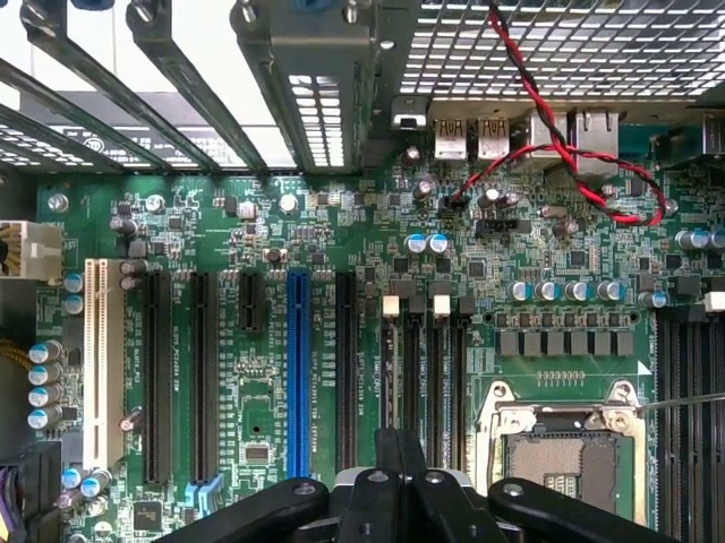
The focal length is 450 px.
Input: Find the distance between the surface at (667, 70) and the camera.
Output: 14 cm
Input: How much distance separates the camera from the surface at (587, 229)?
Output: 20 cm
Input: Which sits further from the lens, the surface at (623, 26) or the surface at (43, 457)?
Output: the surface at (43, 457)
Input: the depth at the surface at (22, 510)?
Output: 17 cm
